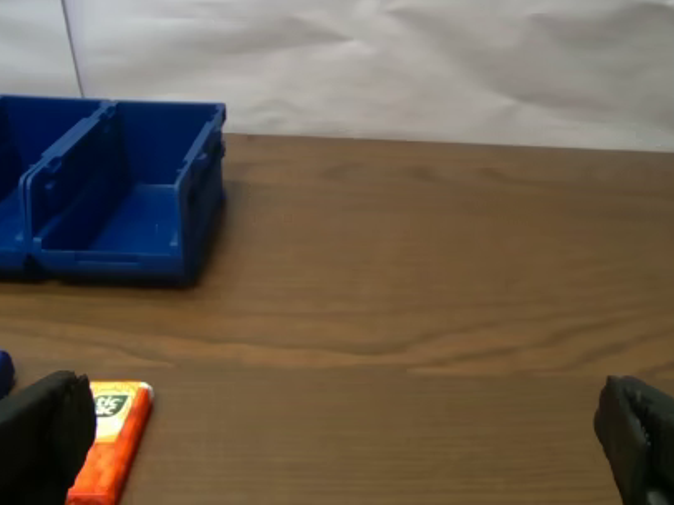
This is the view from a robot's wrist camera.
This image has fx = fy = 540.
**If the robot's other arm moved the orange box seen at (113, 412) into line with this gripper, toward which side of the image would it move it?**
right

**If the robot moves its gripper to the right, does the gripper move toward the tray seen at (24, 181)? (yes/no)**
no

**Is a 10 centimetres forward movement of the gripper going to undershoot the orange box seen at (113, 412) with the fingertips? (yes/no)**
no

